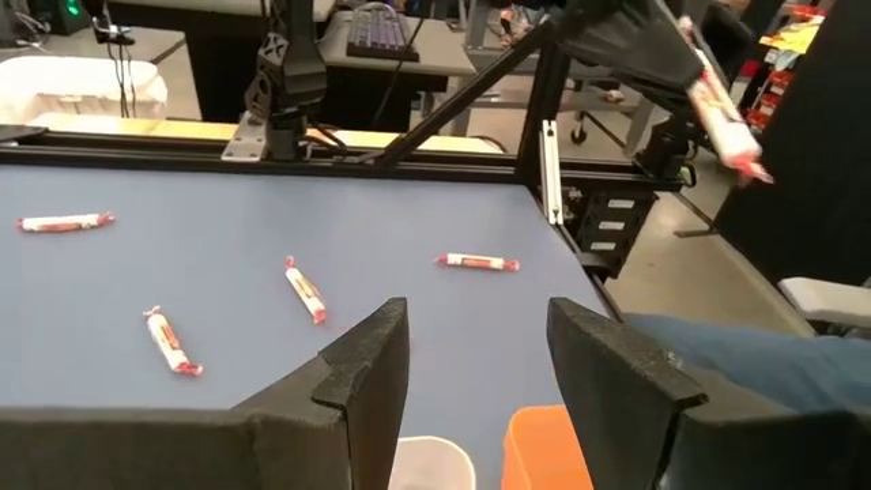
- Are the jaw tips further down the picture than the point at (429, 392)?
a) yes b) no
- b)
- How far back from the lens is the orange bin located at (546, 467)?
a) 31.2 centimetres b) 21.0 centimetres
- a)
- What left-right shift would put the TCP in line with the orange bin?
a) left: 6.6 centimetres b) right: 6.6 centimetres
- b)
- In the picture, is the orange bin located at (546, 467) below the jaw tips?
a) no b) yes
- b)
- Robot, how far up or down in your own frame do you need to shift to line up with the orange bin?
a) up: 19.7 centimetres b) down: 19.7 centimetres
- b)
